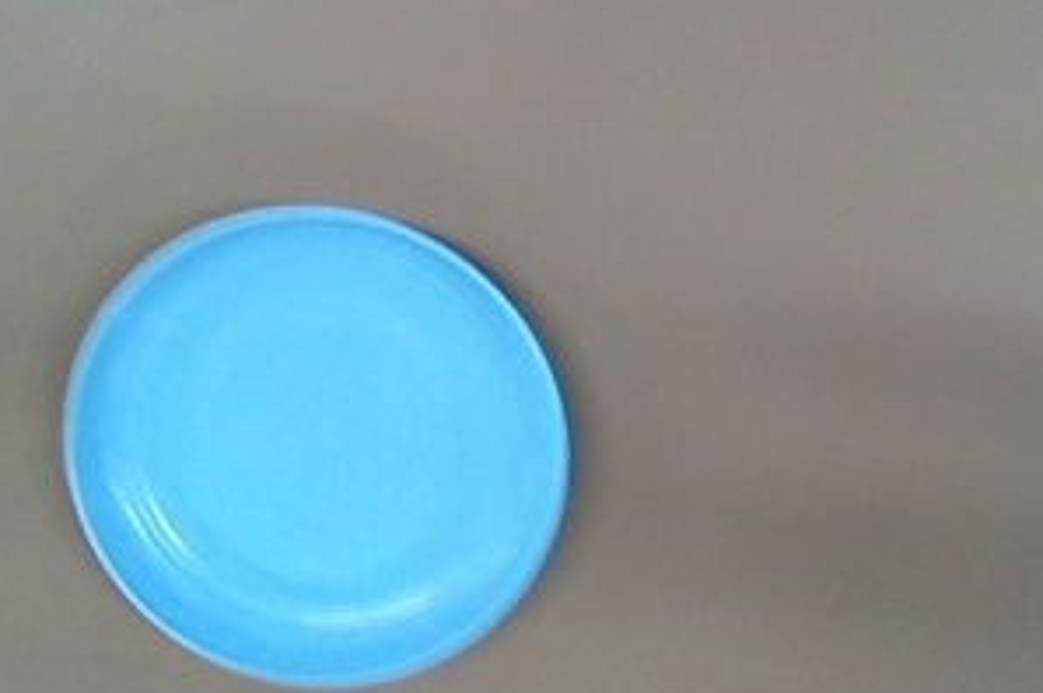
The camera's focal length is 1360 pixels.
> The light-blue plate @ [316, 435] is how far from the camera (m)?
0.56 m
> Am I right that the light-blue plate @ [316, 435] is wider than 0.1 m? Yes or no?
yes
